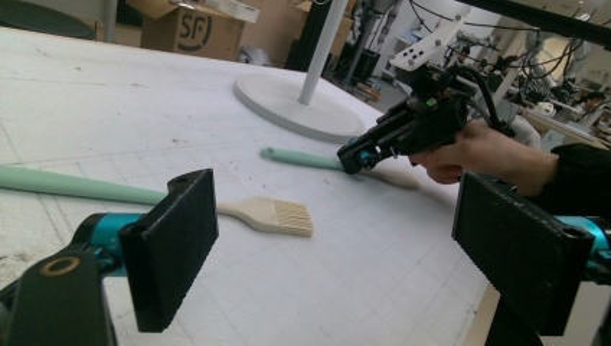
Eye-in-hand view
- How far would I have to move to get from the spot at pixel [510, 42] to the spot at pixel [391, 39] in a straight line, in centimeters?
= 154.4
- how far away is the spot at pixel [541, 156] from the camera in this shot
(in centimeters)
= 32.8
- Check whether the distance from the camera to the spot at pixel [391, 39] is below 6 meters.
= Yes.
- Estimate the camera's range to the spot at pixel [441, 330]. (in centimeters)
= 20.1
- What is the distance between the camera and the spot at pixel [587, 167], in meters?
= 0.307
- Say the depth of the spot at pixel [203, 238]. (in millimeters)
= 89
